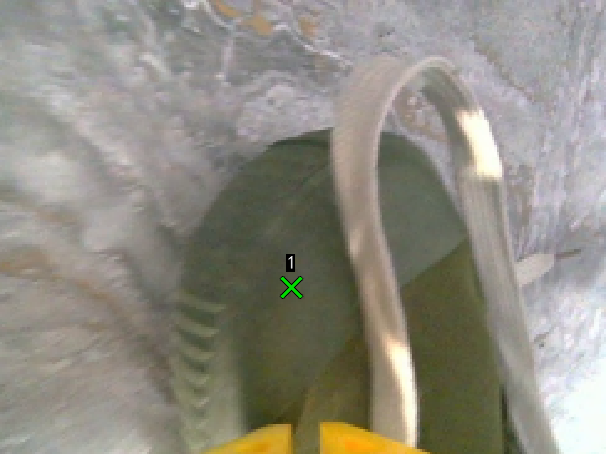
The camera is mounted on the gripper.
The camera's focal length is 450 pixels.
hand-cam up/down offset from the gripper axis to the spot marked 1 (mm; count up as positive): +30
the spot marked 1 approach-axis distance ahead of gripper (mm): 13
